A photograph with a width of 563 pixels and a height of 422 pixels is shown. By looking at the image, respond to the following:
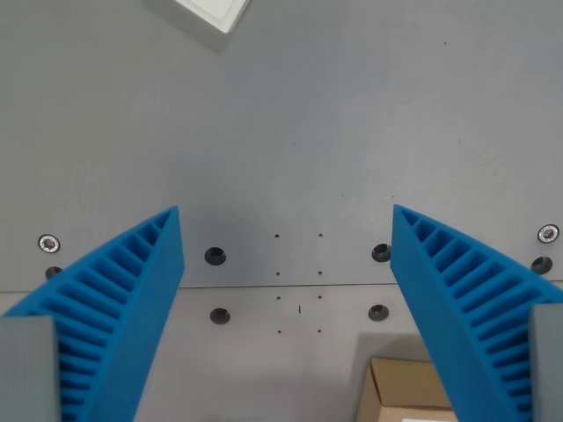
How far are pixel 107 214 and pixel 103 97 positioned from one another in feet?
0.31

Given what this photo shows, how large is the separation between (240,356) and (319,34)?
29.1cm

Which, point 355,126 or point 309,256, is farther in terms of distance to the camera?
point 309,256

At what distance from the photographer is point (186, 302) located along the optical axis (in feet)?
1.53

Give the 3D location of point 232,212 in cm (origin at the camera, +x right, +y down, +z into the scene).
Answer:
(-4.2, -0.3, 43.0)

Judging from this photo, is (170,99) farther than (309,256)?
No

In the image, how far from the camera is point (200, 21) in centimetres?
36.7

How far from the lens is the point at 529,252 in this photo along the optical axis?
1.473 ft

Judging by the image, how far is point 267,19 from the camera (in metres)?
0.37

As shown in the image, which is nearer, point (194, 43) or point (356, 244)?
point (194, 43)

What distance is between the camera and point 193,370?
499mm

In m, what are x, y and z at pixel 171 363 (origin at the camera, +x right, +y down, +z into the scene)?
(-0.104, 0.137, 0.495)

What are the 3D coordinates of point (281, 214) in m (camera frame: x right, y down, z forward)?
(-0.002, -0.001, 0.432)

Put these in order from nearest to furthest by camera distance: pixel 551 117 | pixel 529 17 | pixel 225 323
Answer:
1. pixel 529 17
2. pixel 551 117
3. pixel 225 323

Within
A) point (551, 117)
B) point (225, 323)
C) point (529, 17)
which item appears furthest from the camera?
point (225, 323)

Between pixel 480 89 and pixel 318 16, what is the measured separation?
0.13m

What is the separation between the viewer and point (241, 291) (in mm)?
462

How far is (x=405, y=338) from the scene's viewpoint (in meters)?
0.48

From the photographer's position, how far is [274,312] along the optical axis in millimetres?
472

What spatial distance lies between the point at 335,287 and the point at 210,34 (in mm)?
230

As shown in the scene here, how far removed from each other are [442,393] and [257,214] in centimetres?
22.4

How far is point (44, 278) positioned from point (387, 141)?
307 millimetres

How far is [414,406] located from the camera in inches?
17.46
